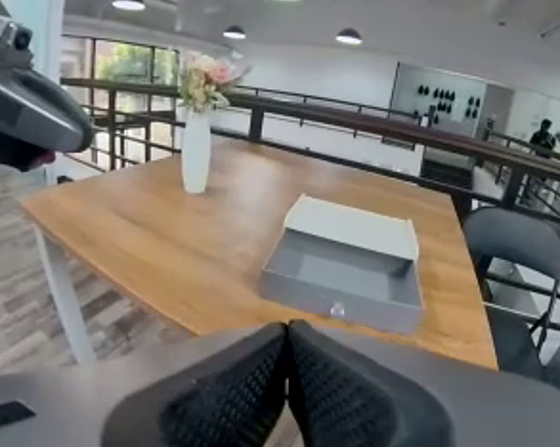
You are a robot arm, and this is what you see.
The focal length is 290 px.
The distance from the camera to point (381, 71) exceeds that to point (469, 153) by 488 centimeters.
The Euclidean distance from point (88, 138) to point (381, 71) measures 718 centimeters.
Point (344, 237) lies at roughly 53 centimeters from the camera.
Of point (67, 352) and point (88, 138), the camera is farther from point (67, 352).
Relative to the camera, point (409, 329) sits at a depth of 42 centimeters.
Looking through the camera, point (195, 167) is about 73 centimeters away.
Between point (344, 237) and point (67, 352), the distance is 130 centimeters.
